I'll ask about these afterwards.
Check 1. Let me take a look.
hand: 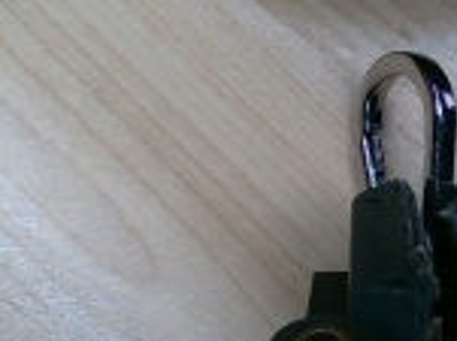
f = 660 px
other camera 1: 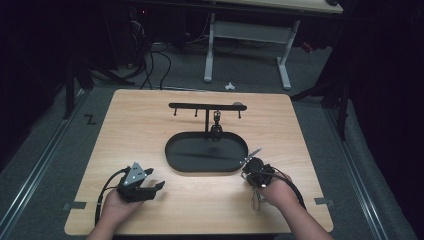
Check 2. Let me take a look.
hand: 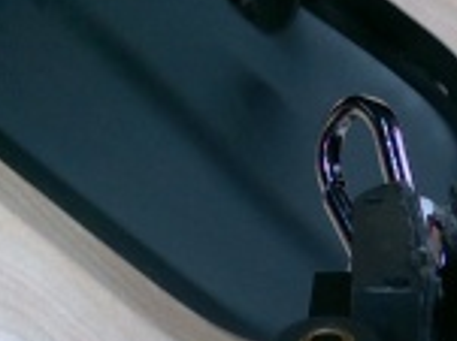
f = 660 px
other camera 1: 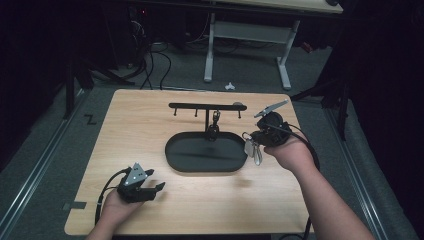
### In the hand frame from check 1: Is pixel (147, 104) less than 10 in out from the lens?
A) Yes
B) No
A

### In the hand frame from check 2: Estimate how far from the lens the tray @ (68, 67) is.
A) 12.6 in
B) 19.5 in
A

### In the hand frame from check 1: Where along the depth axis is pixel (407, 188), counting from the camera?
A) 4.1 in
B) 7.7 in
A

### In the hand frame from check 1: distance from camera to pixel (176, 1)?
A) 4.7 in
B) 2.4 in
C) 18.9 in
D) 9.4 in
A

